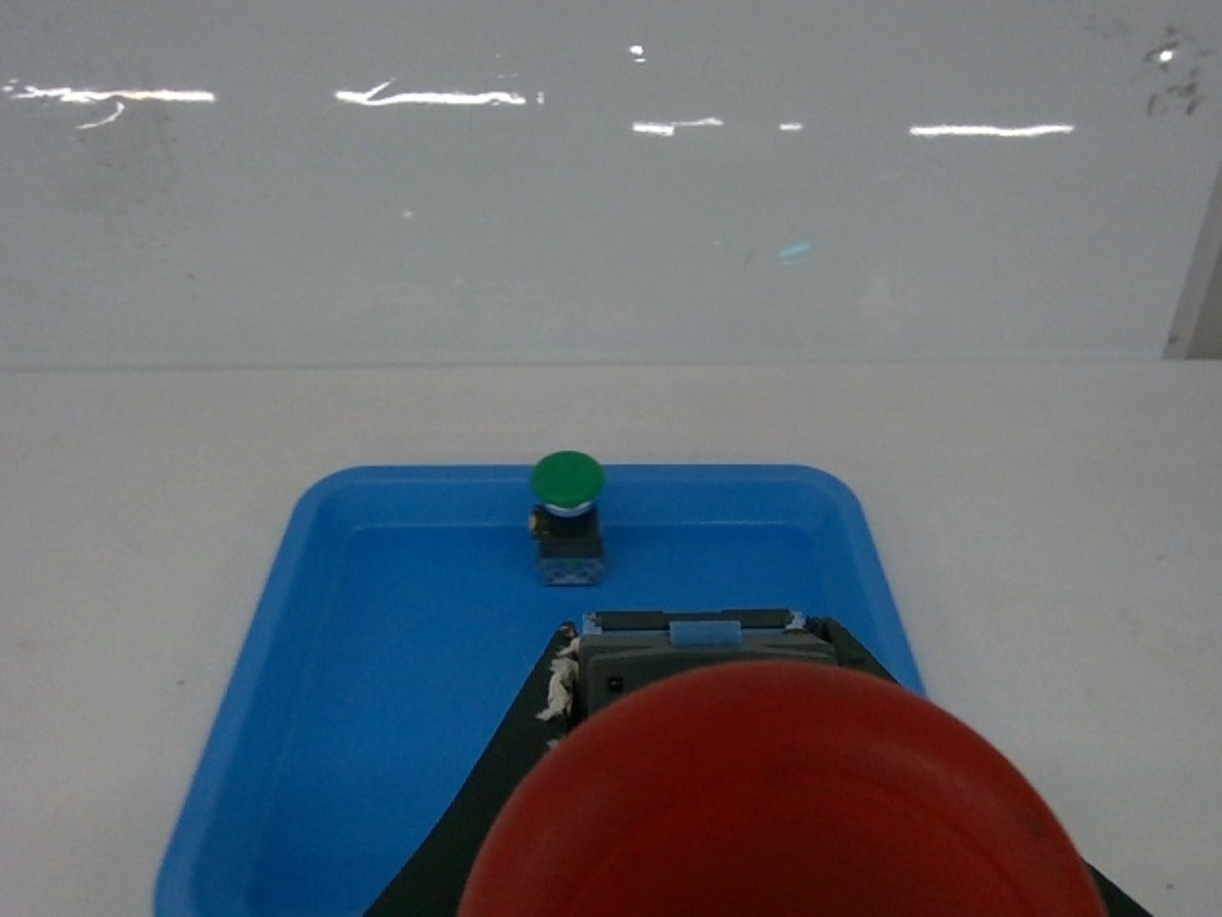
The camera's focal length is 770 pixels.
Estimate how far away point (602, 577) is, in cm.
44.1
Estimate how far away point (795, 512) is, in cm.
47.2
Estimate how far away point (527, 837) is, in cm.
6.3
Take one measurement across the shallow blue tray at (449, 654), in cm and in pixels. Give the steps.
Physical size ≈ 35.7 cm
Endpoints: (203, 751), (854, 496)
Apparent size = √((854 - 203)² + (751 - 496)²) = 699 px
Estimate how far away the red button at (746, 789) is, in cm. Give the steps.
Physical size ≈ 4.5 cm
Endpoints: (516, 789), (1035, 789)
Apparent size = 1035 - 516 = 519 px
Distance from the camera = focal length · physical size / apparent size = 770 · 4.5 / 519 = 6.7 cm
